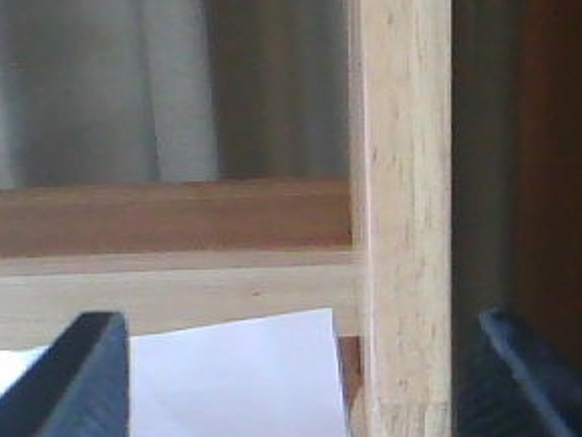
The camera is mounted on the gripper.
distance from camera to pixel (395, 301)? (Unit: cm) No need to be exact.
18
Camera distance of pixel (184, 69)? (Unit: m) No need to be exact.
0.63
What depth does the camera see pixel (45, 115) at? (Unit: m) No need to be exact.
0.65
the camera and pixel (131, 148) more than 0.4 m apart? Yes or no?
yes
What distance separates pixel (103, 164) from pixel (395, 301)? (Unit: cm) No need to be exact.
48
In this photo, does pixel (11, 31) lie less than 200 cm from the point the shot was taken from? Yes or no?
yes
